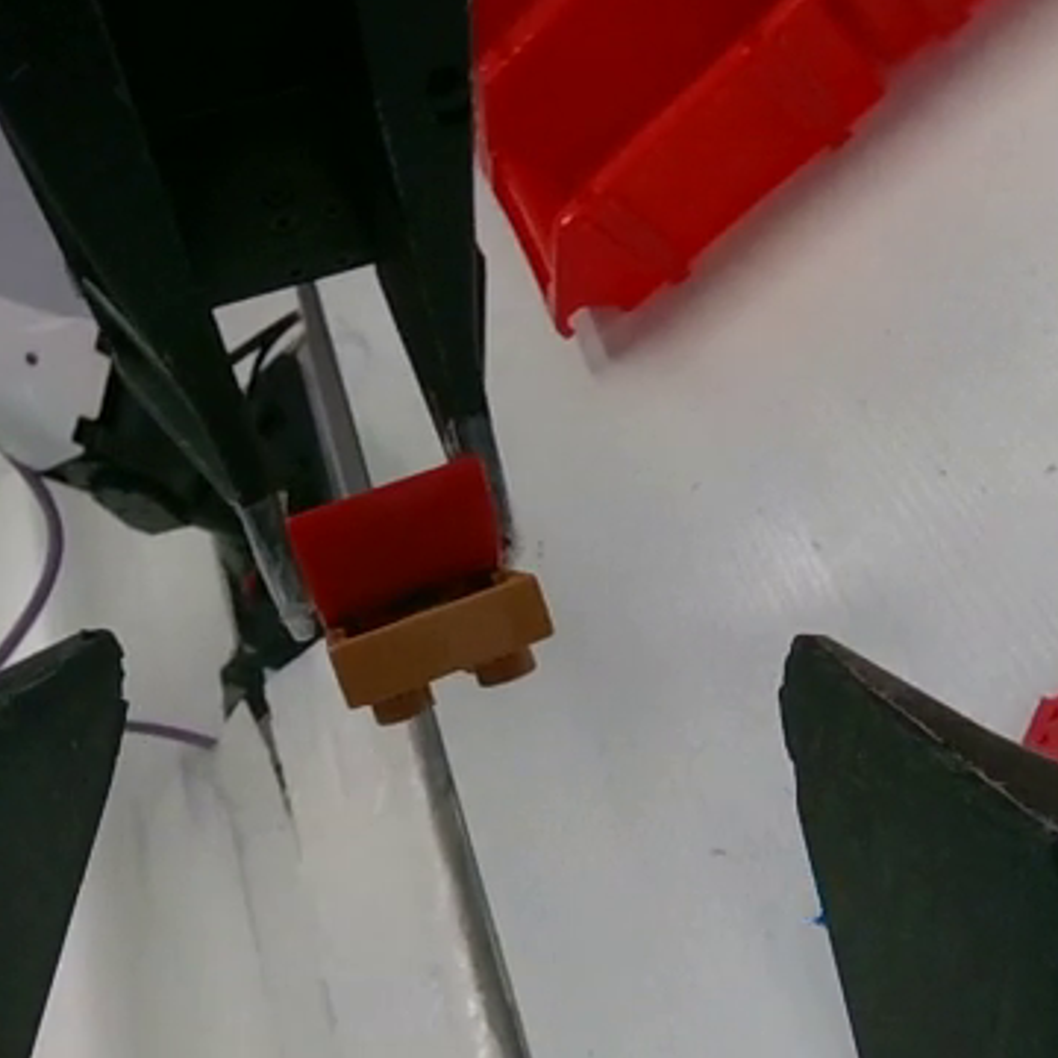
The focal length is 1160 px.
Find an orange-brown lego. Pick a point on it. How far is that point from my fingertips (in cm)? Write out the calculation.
Where the fingertips would meet: pixel (449, 654), depth ≈ 14.9 cm
Orange-brown lego: pixel (483, 633), depth ≈ 16.4 cm
Forward = object depth − fingertip depth = 16.4 − 14.9 = 1.5 cm
Right of the fingertips ≈ 0.4 cm
Down from the fingertips ≈ -0.1 cm
Distance = √(forward² + right² + down²) = √(1.5² + 0.4² + (-0.1)²) = 1.6 cm
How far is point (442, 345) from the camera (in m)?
0.194
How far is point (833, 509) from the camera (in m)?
0.441
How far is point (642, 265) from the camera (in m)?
0.512
